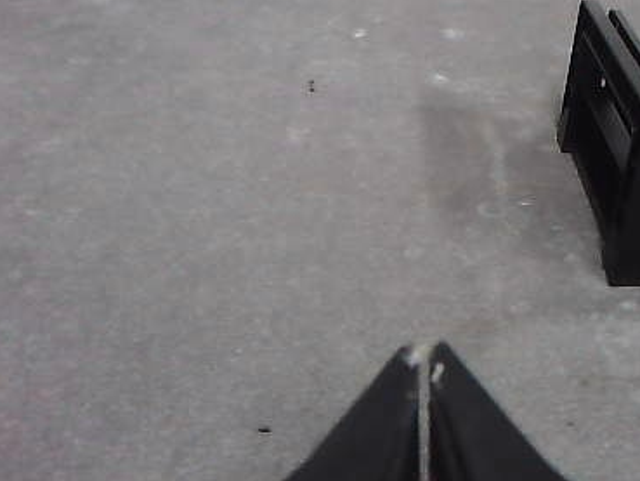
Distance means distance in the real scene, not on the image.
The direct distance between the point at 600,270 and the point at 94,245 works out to 212 mm.
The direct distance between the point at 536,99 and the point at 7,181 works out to 280 mm.
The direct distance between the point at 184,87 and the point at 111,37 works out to 93 mm.
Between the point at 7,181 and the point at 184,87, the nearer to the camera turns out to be the point at 7,181.
